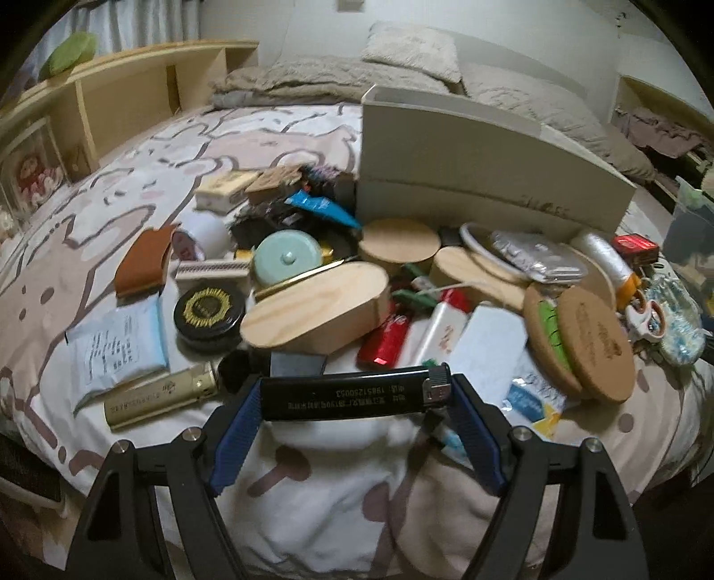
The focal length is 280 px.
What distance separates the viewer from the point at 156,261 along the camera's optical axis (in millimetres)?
178

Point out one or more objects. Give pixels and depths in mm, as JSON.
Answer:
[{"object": "bedspread", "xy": [339, 491], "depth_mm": 113}, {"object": "wooden oval box", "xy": [317, 304], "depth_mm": 151}, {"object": "white box", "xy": [482, 170], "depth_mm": 195}, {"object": "black lighter", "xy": [353, 393], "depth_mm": 103}, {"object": "gold lighter", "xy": [161, 395], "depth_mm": 117}, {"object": "red lighter", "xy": [386, 339], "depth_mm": 159}]

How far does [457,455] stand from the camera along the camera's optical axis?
113 mm

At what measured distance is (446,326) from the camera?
0.501 feet

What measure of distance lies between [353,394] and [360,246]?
134 mm

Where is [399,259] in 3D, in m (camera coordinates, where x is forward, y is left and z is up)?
(0.195, -0.033, 0.034)

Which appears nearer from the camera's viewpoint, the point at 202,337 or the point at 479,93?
the point at 202,337

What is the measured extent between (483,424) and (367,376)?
0.05 metres

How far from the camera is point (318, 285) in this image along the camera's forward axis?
0.16 meters

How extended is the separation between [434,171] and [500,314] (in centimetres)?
13.0

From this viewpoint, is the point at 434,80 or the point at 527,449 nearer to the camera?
the point at 527,449

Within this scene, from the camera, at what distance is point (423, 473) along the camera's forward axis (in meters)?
0.12

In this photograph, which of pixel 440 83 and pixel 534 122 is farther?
pixel 440 83

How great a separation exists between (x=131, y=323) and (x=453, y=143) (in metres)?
0.28

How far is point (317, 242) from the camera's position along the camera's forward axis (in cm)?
21.9

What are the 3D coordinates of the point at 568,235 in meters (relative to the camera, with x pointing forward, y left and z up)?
(0.213, -0.222, 0.073)

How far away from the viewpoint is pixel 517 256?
176mm

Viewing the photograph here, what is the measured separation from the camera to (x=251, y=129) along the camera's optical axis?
1.689ft
